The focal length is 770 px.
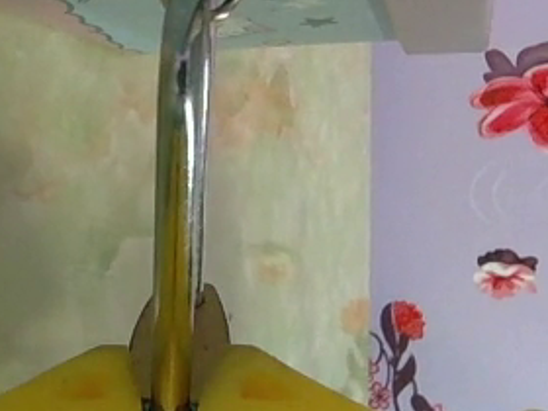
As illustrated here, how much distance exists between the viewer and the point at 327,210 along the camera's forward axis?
16.27 inches

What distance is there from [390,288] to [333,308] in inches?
8.90

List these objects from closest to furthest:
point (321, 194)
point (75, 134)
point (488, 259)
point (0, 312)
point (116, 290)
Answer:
point (0, 312) → point (75, 134) → point (116, 290) → point (321, 194) → point (488, 259)

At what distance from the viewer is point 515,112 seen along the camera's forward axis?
0.635m

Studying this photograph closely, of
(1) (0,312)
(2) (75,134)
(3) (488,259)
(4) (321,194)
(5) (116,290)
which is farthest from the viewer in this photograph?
(3) (488,259)

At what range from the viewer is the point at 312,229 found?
373 mm

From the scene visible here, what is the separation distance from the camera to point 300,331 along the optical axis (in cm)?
34.8

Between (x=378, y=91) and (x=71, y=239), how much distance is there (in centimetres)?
53.9

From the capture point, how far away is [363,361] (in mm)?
550

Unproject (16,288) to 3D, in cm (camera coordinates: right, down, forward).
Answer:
(-4.3, 1.4, 12.6)

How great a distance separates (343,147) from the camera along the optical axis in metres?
0.457

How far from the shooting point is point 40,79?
130 millimetres

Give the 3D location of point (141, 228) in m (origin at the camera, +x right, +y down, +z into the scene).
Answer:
(-0.030, 0.005, 0.176)

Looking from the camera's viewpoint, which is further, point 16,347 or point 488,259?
point 488,259

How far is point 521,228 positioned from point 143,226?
0.502 m

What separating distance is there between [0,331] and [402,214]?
545 mm

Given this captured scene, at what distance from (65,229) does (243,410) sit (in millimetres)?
73

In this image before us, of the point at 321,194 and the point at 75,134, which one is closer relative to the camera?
the point at 75,134

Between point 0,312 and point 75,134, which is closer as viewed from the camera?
point 0,312

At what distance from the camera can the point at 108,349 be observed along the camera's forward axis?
90mm

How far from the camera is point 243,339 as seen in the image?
0.259 m

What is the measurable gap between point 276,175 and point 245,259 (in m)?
0.053

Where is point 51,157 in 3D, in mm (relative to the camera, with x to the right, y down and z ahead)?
(-40, -8, 135)
